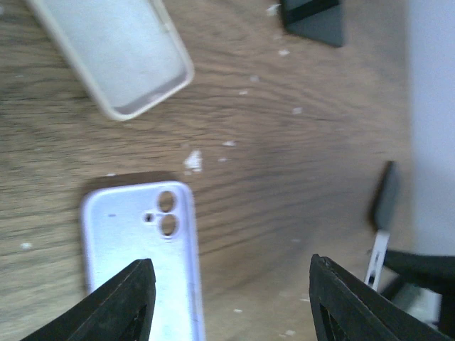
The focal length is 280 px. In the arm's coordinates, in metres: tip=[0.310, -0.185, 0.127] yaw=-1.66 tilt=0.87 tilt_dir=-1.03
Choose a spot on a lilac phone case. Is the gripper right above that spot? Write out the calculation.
Lilac phone case: pixel (138, 241)
Where the gripper would land: (108, 231)
Offset right in the image ≈ 0.021 m
Offset up in the image ≈ -0.009 m
Image right, in the arm's axes = (cos(yaw), sin(yaw)) = (cos(-1.66), sin(-1.66)) = (-0.089, -0.996)
Image up, in the arm's axes = (-sin(yaw), cos(yaw)) = (0.996, -0.089)
Move = offset right × image right + offset up × image up = 0.021 × (-0.089, -0.996) + (-0.009) × (0.996, -0.089) = (-0.011, -0.020) m
New position = tip + move = (0.310, -0.185) + (-0.011, -0.020) = (0.299, -0.205) m
Length of the move = √((-0.011)² + (-0.020)²) = 0.023 m
Lined up (within 0.02 m)? 0.023 ≥ 0.02, so no
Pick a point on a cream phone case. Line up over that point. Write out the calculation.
Cream phone case: pixel (117, 50)
Where the gripper would land: (108, 231)
Offset right in the image ≈ 0.003 m
Offset up in the image ≈ 0.119 m
Image right, in the arm's axes = (cos(yaw), sin(yaw)) = (cos(-1.66), sin(-1.66)) = (-0.089, -0.996)
Image up, in the arm's axes = (-sin(yaw), cos(yaw)) = (0.996, -0.089)
Move = offset right × image right + offset up × image up = 0.003 × (-0.089, -0.996) + 0.119 × (0.996, -0.089) = (0.118, -0.014) m
New position = tip + move = (0.310, -0.185) + (0.118, -0.014) = (0.428, -0.199) m
Length of the move = √(0.118² + (-0.014)²) = 0.119 m
Already lined up (within 0.02 m)? 0.119 ≥ 0.02, so no
